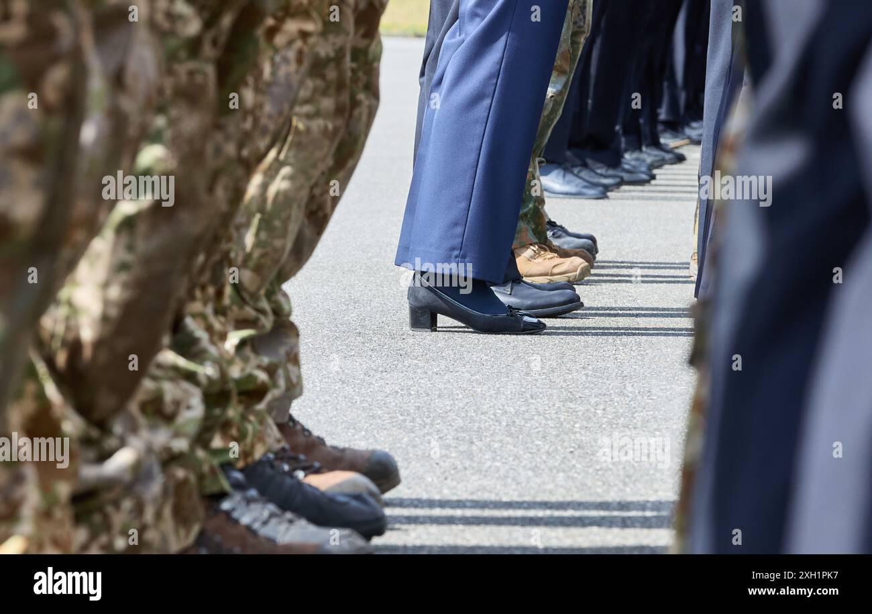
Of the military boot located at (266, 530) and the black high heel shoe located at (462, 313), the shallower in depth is the military boot.
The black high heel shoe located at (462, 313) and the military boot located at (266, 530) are 1.4 m apart.
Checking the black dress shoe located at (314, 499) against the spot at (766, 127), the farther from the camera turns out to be the black dress shoe located at (314, 499).
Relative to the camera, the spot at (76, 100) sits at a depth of 1.7 m.
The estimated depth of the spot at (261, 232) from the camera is 2.6 m.
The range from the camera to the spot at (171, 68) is 2.1 m.
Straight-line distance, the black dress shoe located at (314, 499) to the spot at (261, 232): 0.4 m.
